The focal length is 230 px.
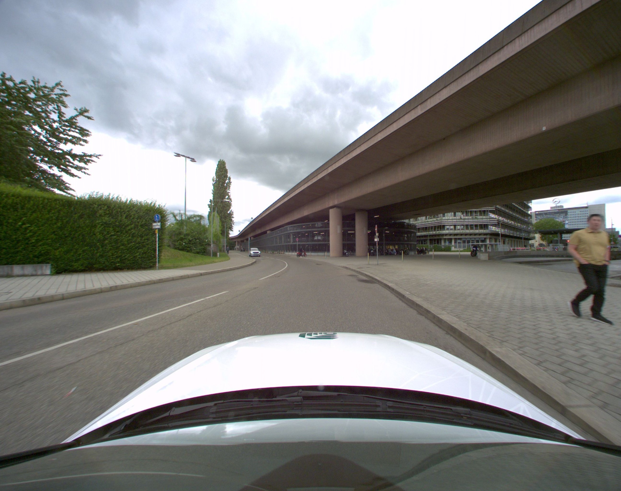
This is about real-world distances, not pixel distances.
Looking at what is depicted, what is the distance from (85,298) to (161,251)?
305 inches

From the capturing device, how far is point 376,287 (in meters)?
8.66

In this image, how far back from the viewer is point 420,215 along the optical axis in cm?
4528

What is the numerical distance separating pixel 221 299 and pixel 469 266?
1343 cm

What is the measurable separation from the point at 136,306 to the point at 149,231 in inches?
375

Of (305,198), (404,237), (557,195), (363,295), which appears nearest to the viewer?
(363,295)

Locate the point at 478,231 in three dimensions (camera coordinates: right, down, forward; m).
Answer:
(50.30, -3.79, 71.42)

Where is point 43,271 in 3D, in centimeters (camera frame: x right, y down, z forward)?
(-1215, 122, 1041)

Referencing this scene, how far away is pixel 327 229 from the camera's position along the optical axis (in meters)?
44.5

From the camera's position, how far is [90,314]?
5.25 m

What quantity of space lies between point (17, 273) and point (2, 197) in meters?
3.17

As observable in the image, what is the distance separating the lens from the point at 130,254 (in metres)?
13.0

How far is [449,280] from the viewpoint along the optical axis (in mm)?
8782

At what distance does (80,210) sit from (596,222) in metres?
18.2

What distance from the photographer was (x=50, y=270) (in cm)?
1055

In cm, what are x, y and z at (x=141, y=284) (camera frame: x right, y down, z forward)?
(-689, 158, 923)

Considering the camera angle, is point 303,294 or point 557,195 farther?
point 557,195

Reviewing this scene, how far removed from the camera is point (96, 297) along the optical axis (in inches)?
281

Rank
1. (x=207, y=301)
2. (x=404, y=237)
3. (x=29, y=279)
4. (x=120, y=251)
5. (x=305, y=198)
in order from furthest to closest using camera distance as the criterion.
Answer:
(x=404, y=237)
(x=305, y=198)
(x=120, y=251)
(x=29, y=279)
(x=207, y=301)

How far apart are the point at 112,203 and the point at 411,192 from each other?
2643cm

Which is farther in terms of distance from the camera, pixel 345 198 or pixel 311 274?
pixel 345 198

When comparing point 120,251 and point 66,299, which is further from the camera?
point 120,251

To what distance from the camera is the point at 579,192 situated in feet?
87.6
